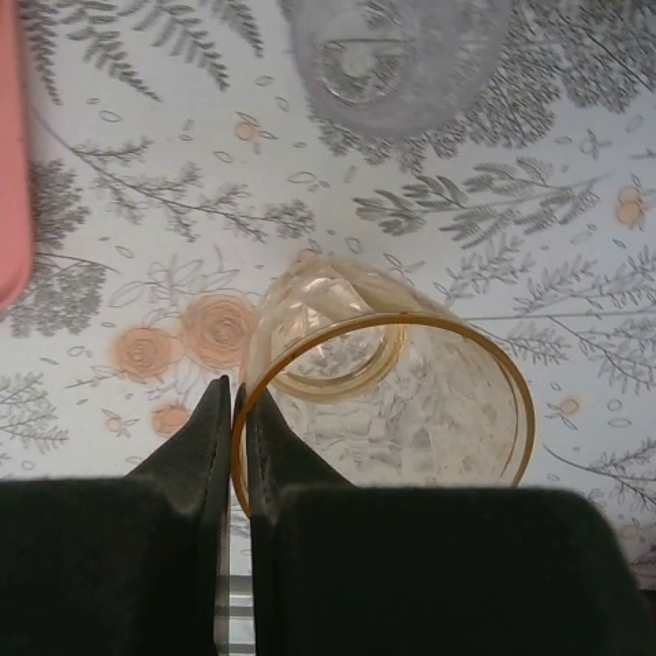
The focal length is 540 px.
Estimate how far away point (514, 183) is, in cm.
23.6
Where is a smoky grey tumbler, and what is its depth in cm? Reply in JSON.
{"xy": [397, 55], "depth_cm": 22.0}
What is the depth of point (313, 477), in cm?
8.3
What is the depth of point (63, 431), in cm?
28.2
